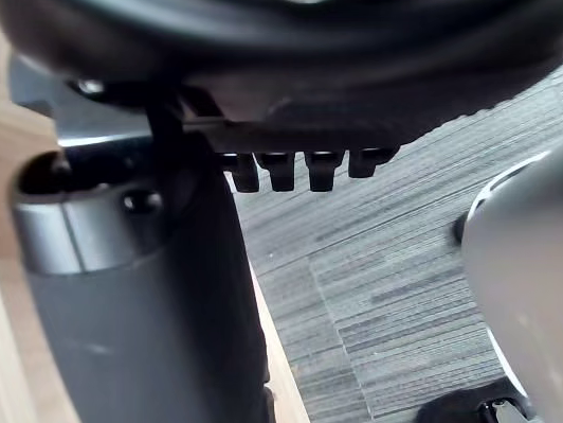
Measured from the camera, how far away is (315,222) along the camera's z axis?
2.047 ft

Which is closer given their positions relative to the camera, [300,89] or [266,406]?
[300,89]

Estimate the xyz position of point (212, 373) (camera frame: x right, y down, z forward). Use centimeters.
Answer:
(-1.3, 3.1, 6.0)

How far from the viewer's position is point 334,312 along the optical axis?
0.600 m

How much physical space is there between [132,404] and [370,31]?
0.241ft

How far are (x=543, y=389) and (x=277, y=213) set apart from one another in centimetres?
53.2

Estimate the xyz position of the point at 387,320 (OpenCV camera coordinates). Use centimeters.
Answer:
(19.4, 19.8, 56.9)

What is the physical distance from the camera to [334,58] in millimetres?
46

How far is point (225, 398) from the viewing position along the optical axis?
0.207 feet

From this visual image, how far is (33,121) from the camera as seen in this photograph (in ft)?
0.987

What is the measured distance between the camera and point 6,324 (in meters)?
0.241

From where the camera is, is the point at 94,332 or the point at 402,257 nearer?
the point at 94,332

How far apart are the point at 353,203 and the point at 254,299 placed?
54.7 centimetres

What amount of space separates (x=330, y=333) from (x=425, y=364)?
0.172 metres

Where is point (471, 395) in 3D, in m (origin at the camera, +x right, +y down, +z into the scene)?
(0.318, 0.308, 0.514)

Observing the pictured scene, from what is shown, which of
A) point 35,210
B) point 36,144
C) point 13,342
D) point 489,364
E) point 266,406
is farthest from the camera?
point 489,364

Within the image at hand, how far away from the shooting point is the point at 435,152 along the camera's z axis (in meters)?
0.562

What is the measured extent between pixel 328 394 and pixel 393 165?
448 mm

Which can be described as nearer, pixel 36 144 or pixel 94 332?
pixel 94 332

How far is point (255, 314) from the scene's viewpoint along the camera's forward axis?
7.6 centimetres

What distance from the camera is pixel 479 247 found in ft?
0.455

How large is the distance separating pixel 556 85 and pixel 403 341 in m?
0.493

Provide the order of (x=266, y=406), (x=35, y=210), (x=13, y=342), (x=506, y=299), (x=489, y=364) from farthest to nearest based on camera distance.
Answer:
(x=489, y=364) → (x=13, y=342) → (x=506, y=299) → (x=266, y=406) → (x=35, y=210)
